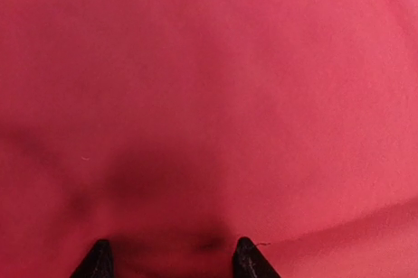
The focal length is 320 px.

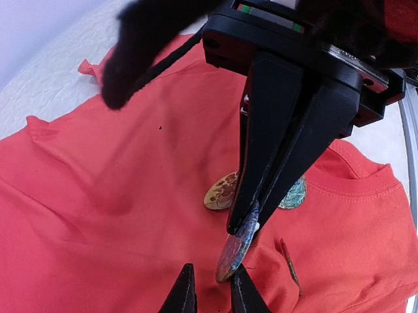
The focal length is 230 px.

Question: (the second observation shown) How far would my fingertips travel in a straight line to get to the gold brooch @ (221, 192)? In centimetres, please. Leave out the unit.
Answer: 9.5

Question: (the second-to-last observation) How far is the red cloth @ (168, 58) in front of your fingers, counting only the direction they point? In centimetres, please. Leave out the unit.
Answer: 4.2

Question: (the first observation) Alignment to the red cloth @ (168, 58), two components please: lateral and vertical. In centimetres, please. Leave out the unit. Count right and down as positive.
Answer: [-0.1, -5.0]

